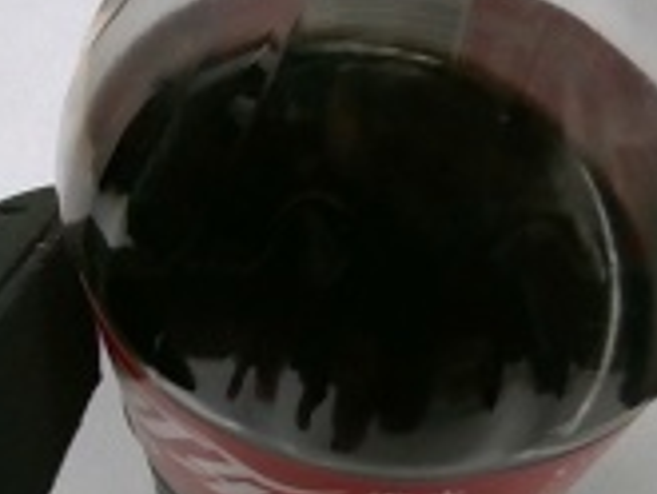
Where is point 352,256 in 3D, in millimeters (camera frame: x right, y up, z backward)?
(2, -1, -68)

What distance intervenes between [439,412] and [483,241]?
15 mm

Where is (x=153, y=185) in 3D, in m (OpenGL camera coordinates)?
(-0.015, 0.005, -0.073)

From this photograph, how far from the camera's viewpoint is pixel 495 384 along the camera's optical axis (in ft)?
0.231

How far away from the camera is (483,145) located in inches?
2.60

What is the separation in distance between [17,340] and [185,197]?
2.2 centimetres

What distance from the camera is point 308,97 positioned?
0.218ft

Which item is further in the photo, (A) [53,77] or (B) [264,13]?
(A) [53,77]

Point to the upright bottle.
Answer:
(396, 296)

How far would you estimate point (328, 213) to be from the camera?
2.65 inches

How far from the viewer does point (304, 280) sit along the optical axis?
6.9 centimetres

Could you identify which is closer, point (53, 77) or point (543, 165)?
point (543, 165)

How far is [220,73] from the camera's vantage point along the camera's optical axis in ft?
0.227

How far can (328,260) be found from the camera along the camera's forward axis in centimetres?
6.8

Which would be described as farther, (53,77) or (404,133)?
(53,77)

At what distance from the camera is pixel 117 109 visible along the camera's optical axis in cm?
7.5

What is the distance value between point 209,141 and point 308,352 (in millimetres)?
19
